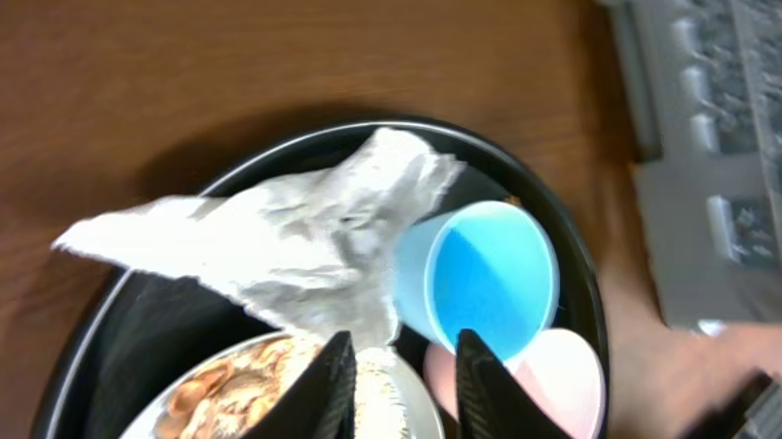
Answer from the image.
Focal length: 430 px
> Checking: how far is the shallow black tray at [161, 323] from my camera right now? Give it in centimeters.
20.8
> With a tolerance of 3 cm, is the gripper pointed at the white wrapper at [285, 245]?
Nope.
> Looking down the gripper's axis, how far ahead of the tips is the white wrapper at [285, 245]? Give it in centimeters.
12.4
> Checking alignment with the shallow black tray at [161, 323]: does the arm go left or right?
left
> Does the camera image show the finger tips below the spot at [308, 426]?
Nope.
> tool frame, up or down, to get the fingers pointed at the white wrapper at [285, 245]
down
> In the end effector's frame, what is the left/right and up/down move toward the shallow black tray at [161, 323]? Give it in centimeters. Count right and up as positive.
[-12.0, -7.3]
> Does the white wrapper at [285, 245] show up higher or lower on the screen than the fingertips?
Higher.
